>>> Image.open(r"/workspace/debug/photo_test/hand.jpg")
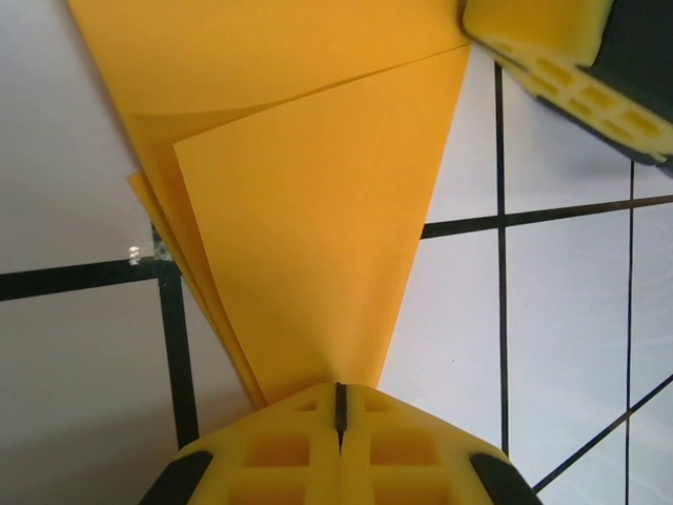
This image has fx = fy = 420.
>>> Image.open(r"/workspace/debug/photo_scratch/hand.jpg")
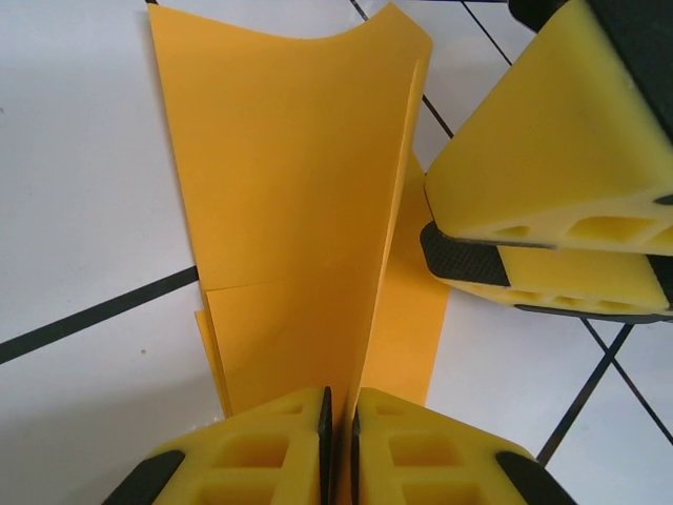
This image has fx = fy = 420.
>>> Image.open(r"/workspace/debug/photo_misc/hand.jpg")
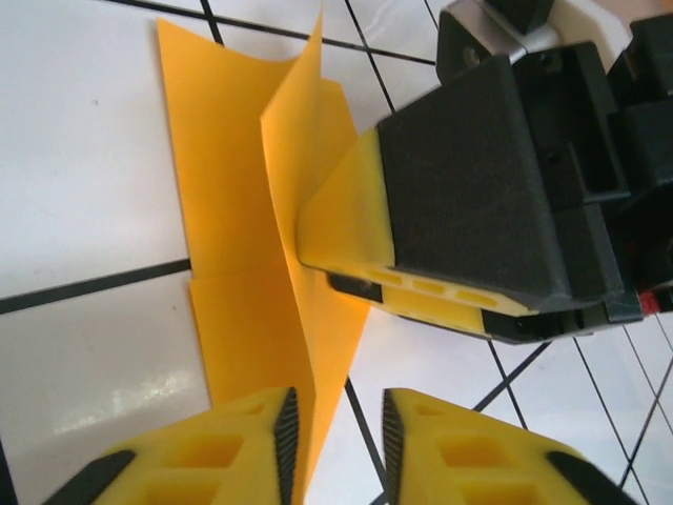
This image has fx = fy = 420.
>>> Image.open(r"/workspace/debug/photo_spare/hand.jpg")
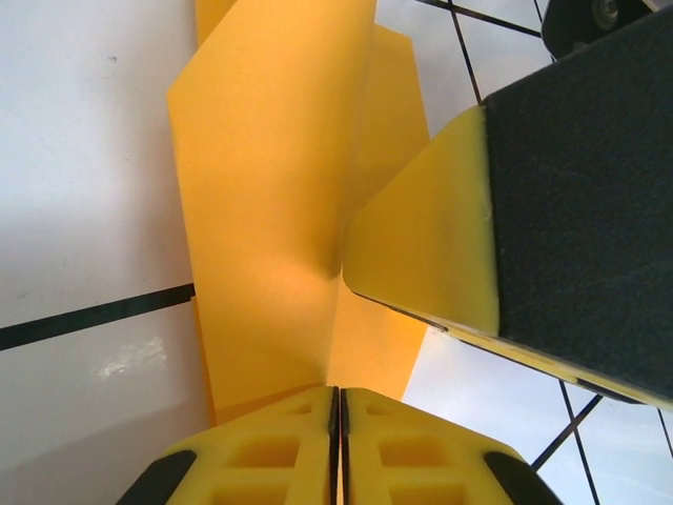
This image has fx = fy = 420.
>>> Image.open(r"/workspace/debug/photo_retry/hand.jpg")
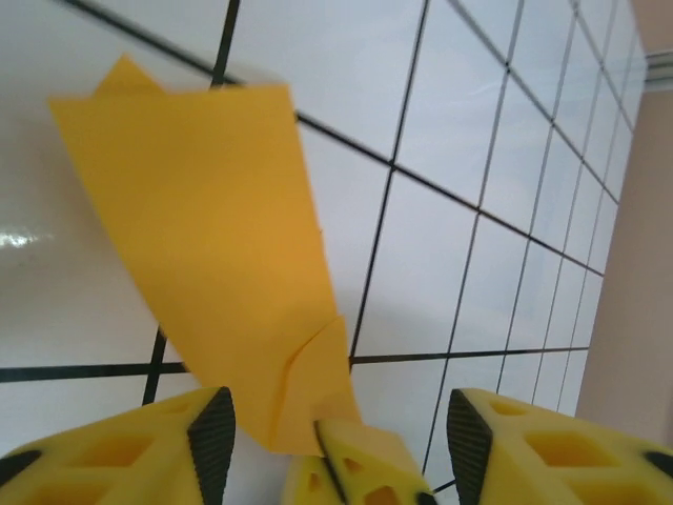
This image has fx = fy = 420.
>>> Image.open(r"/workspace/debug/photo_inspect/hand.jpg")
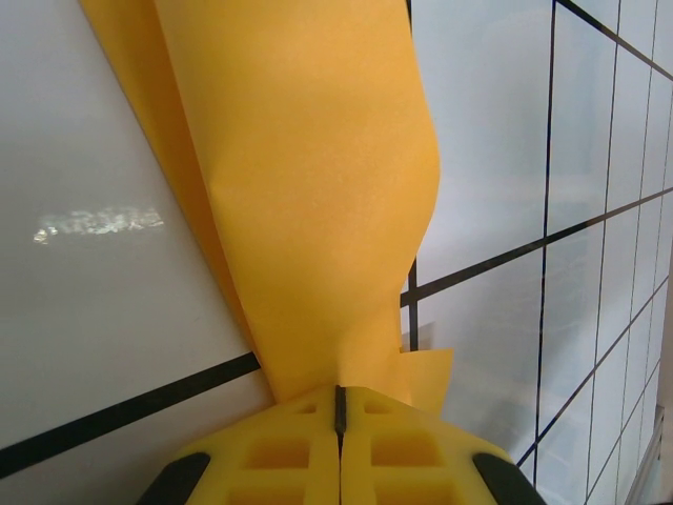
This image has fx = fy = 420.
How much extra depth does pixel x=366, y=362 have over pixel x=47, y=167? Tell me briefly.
Looks like 0.048 metres.
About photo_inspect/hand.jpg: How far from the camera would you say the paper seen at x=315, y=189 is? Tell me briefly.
That's 0.083 metres.
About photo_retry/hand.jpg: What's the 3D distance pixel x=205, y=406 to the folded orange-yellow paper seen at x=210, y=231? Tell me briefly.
Estimated: 0.076 metres.
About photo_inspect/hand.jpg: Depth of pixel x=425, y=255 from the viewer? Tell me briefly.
0.118 metres or so.
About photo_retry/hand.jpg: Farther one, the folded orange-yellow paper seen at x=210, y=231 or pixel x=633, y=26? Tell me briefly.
Probably pixel x=633, y=26.
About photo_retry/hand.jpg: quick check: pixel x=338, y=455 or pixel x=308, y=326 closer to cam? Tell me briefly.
Pixel x=338, y=455 is the nearer one.
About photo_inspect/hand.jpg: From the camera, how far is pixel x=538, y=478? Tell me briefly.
Somewhere near 0.212 metres.
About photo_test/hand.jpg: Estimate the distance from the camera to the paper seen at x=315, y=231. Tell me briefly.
I'd estimate 0.090 metres.
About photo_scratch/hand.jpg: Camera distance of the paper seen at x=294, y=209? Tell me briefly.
It's 0.126 metres away.
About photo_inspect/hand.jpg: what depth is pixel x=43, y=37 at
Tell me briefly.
Approximately 0.053 metres.
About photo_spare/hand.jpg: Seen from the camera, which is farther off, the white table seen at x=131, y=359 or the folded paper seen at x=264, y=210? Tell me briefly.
The folded paper sits farther back.
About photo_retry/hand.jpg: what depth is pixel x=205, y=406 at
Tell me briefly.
About 0.079 metres.
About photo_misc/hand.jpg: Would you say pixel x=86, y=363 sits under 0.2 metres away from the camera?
yes
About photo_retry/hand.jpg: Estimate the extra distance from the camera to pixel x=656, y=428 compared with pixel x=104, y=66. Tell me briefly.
It's 0.434 metres farther away.
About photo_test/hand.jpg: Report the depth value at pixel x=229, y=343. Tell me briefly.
Looks like 0.081 metres.
